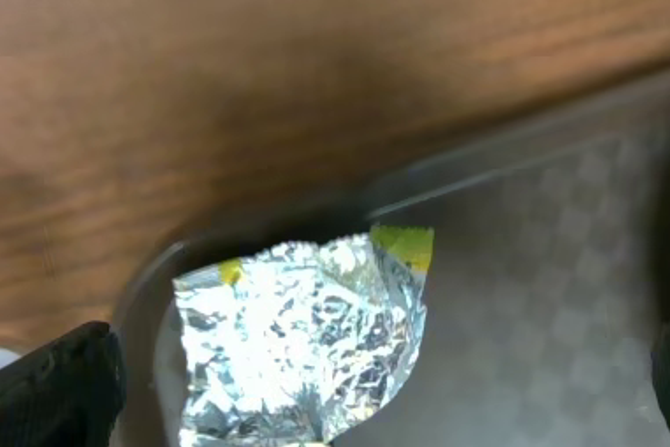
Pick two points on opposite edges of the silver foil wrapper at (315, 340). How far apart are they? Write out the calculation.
Physical size ≈ 8.2 cm
Edges: (186, 359), (423, 325)
Size in the image = √((423 − 186)² + (359 − 325)²) = 239 px
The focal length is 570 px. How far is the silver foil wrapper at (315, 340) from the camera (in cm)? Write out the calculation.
Depth = focal length × physical size ÷ size in the image = 570 × 8.2 ÷ 239 = 19.6 cm
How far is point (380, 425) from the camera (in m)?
0.21
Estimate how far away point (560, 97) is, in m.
0.25
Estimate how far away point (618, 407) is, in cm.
20.9
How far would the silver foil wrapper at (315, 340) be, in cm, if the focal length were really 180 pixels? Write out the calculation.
Depth = focal length × physical size ÷ size in the image = 180 × 8.2 ÷ 239 = 6.2 cm
